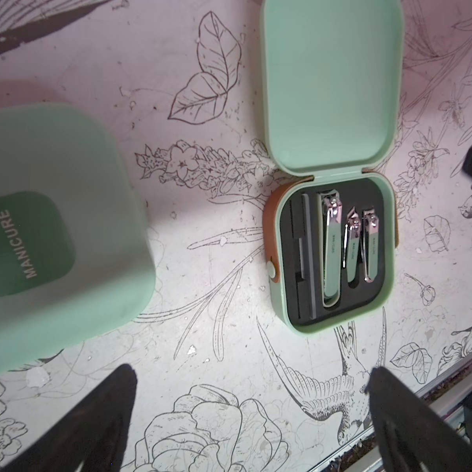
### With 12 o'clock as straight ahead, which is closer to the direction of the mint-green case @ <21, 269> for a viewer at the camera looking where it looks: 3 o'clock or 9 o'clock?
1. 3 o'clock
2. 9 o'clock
2. 9 o'clock

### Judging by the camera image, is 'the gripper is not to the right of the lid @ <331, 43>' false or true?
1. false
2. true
2. true

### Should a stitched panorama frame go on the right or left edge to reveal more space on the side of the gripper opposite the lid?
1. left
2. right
1. left

